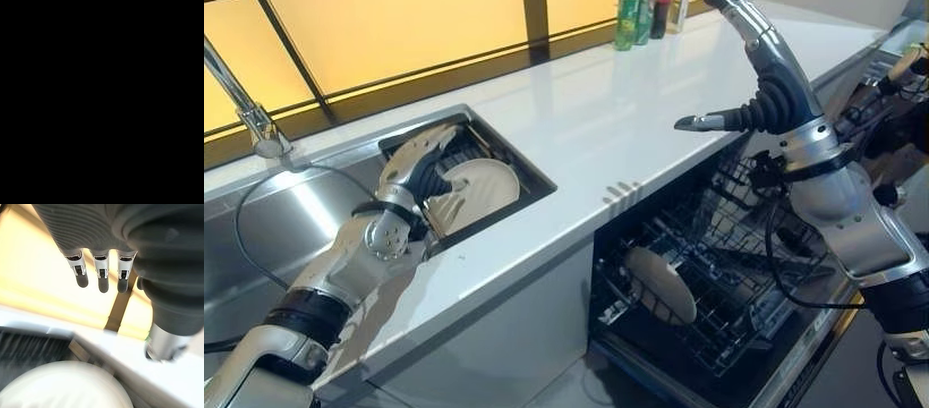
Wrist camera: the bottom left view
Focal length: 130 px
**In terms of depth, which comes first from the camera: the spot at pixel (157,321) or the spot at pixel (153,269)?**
spot at pixel (153,269)

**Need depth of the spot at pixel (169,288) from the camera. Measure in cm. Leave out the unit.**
6.9

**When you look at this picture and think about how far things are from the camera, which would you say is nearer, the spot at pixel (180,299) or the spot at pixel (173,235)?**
spot at pixel (173,235)

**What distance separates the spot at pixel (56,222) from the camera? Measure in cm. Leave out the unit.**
7.3

